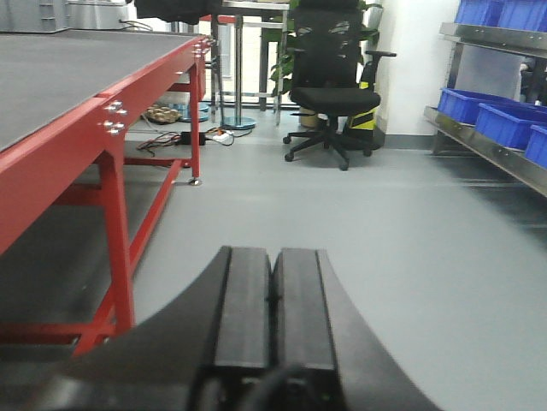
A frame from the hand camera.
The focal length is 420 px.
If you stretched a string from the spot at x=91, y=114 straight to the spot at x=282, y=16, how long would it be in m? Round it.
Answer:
2.8 meters
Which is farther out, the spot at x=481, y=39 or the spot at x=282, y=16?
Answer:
the spot at x=282, y=16
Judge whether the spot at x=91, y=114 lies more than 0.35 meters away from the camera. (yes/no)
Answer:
yes
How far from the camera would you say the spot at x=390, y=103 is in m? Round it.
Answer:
3.0 meters
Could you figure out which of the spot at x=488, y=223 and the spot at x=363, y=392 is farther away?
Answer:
the spot at x=488, y=223
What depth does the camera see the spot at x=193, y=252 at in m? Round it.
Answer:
1.8 meters
